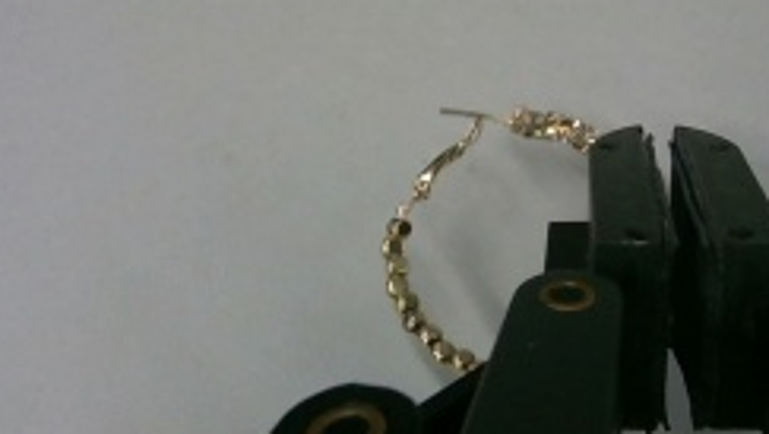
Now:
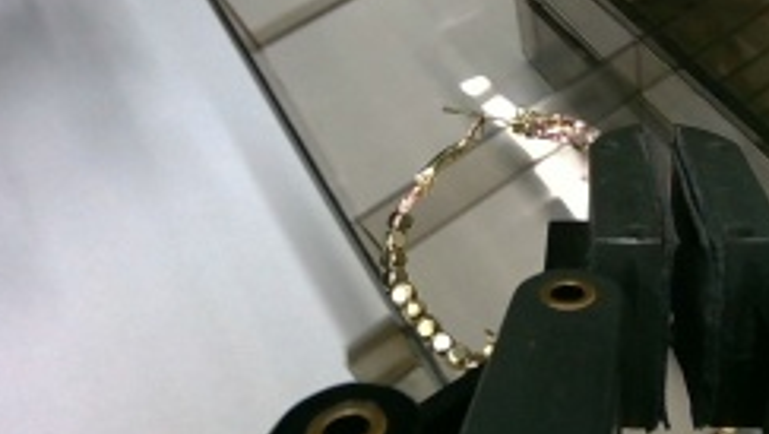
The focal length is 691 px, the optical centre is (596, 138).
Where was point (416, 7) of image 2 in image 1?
out of view
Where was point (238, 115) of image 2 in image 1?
out of view
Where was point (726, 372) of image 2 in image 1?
on the gripper
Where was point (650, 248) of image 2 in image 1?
on the gripper
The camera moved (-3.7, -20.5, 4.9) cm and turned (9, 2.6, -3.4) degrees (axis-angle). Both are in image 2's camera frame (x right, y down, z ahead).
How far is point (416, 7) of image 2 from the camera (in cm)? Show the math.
Match in image 1: out of view, so can't triangulate
Depth by eye ≈ 27.7 cm
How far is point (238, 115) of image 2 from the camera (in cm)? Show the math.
Match in image 1: out of view, so can't triangulate
Depth by eye ≈ 24.7 cm
